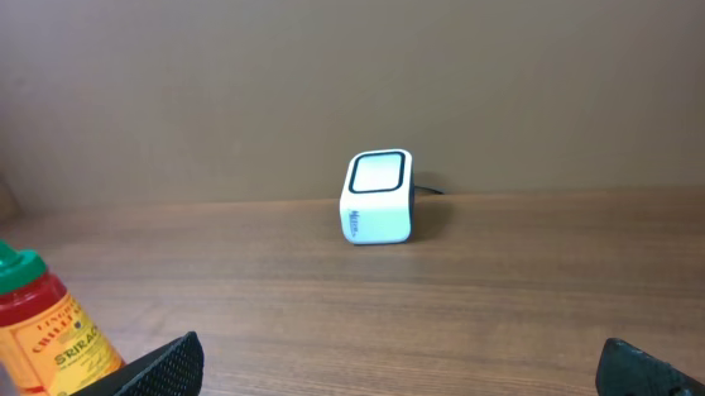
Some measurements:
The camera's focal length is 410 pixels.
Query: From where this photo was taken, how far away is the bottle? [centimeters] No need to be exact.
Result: 27 cm
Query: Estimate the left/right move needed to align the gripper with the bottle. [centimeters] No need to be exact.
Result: 23 cm left
